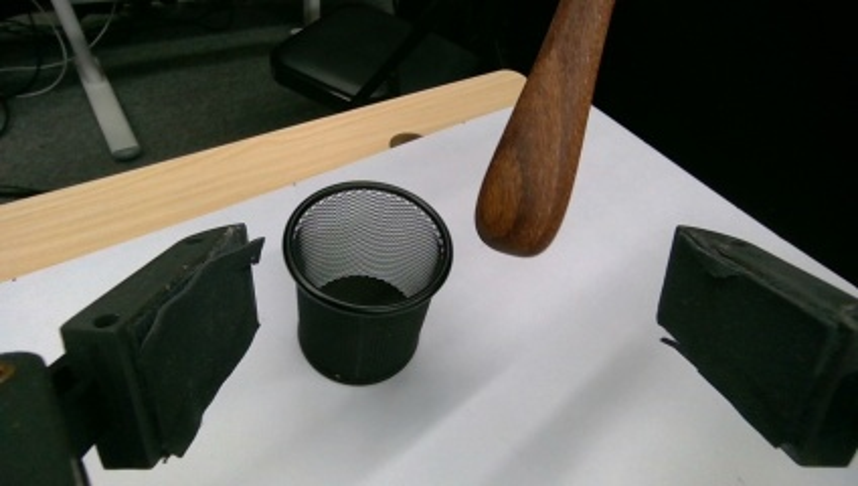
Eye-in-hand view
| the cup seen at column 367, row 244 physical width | 8 centimeters |
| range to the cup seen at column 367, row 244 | 30 centimeters |
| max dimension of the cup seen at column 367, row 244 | 13 centimeters |
